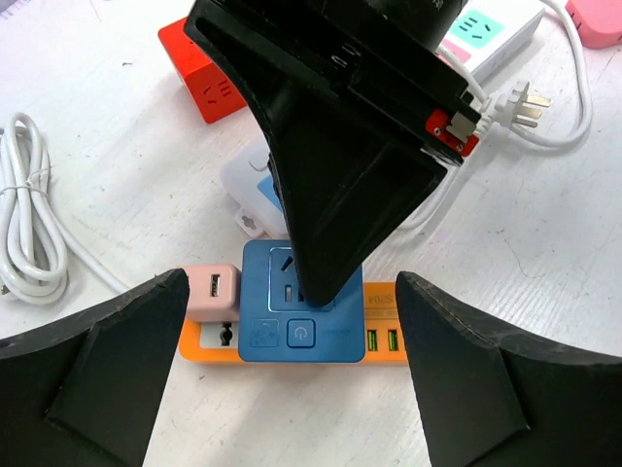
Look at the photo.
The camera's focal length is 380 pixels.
Input: To guard the pink USB adapter at (212, 290) against a sideways collision with the orange power strip at (389, 342), on which side of the pink USB adapter at (212, 290) should a bumper go, right or left?
Output: right
Input: After a left-right flip of the picture, where would the orange power strip at (389, 342) sit relative to the pink USB adapter at (212, 290): left or right?
Output: left
